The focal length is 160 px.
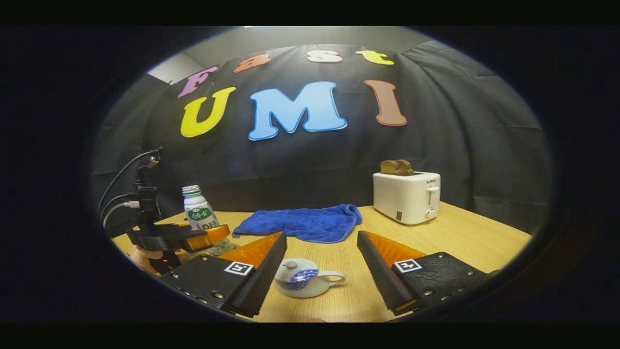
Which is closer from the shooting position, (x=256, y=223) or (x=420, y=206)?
(x=420, y=206)

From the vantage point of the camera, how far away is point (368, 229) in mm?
398

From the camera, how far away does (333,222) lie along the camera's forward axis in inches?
17.53

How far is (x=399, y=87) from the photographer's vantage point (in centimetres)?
47.1

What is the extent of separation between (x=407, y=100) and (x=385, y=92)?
0.361 feet

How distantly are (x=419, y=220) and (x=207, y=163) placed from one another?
851 millimetres

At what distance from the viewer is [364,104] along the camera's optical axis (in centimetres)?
50.3

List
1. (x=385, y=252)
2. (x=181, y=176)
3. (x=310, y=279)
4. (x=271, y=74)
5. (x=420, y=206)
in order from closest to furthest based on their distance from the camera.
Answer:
(x=385, y=252) → (x=310, y=279) → (x=420, y=206) → (x=271, y=74) → (x=181, y=176)

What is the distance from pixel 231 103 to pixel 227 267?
0.75 metres

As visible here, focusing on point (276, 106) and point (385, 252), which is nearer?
point (385, 252)

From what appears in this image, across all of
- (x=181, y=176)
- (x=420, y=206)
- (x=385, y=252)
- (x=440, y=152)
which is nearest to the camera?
(x=385, y=252)

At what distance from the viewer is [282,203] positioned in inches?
25.52

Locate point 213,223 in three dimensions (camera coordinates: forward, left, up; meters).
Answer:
(0.263, 0.179, -0.073)

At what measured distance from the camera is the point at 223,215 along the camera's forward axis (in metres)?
0.65

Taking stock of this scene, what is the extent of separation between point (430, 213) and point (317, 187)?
41.1 centimetres

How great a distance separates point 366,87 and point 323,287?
72.7cm

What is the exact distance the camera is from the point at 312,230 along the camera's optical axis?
41.3 centimetres

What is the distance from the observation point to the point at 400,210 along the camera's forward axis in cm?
36.7

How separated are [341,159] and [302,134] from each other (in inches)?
6.96

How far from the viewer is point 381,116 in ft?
1.67

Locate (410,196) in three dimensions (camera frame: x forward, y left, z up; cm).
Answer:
(32.3, -24.7, -1.6)

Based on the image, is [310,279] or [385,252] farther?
[310,279]

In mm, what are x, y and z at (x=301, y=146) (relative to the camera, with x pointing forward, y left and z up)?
(568, 18, 182)
